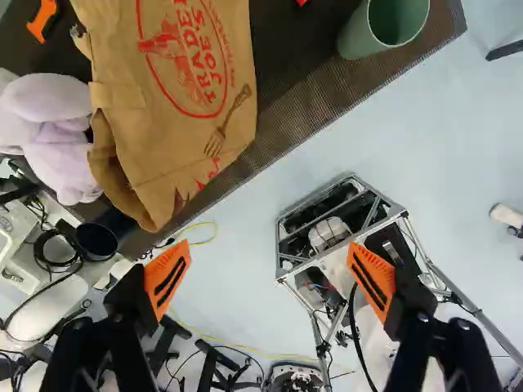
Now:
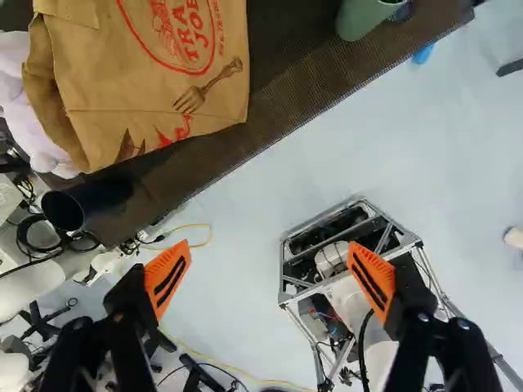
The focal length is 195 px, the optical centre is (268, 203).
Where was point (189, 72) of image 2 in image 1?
[210, 115]
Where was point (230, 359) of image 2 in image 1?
[242, 340]
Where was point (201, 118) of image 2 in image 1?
[224, 155]
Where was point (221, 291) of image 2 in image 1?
[230, 281]
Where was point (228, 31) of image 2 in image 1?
[236, 60]
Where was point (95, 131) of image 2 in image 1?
[154, 197]
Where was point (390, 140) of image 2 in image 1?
[383, 129]
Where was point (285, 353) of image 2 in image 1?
[292, 330]
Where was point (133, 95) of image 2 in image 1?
[175, 154]
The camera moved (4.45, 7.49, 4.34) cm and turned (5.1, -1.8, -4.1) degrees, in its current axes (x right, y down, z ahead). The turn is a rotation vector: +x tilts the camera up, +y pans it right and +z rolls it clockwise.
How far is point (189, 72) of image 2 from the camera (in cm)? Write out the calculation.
Match in image 1: (210, 115)
Lens distortion: small
Without the rotation = (210, 115) rotated by (-5.1, 1.8, 4.1) degrees = (224, 132)
Parallax in y = 132 − 72 = 60 px
Pixels from centre = 132 − 203 = -71 px
Depth = (focal length × move down − pixels from centre × move ahead) ÷ parallax = (195 × 7.49 − (-71) × 4.34) ÷ 60 = (1460.55 − (-308.14)) ÷ 60 = 1768.69 ÷ 60 = 29.5 cm
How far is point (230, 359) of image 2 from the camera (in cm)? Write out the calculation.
Match in image 1: (242, 340)
Lens distortion: small
Without the rotation = (242, 340) rotated by (-5.1, 1.8, 4.1) degrees = (236, 365)
Parallax in x = 236 − 230 = 6 px, too small to triangulate
Estimated depth ≈ 170.1 cm
